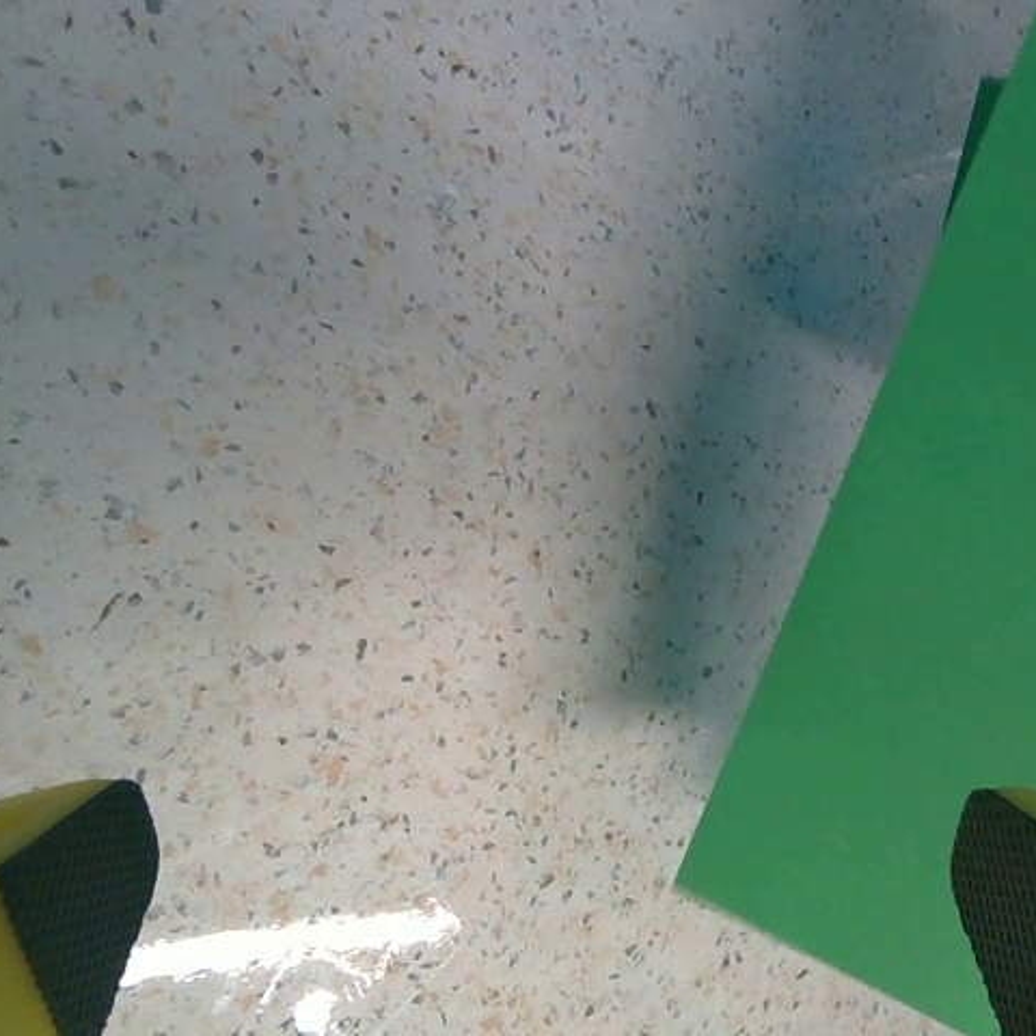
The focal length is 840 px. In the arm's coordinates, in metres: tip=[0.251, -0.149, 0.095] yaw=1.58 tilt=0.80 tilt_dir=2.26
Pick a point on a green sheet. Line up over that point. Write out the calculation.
Green sheet: at (1011, 609)
Spot straight below the gripper: (273, 692)
Offset right in the image: about 0.109 m
Offset up in the image: about 0.016 m
Image right, in the arm's axes = (cos(yaw), sin(yaw)) = (cos(1.58), sin(1.58)) = (-0.009, 1.000)
Image up, in the arm's axes = (-sin(yaw), cos(yaw)) = (-1.000, -0.009)
Move = offset right * image right + offset up * image up = 0.109 * (-0.009, 1.000) + 0.016 * (-1.000, -0.009) = (-0.017, 0.109) m
Target = tip + move = (0.251, -0.149) + (-0.017, 0.109) = (0.234, -0.040) m
Distance to move = sqrt((-0.017)^2 + 0.109^2) = 0.110 m
Lined up before the move (within 0.02 m)? 0.110 >= 0.02, so no
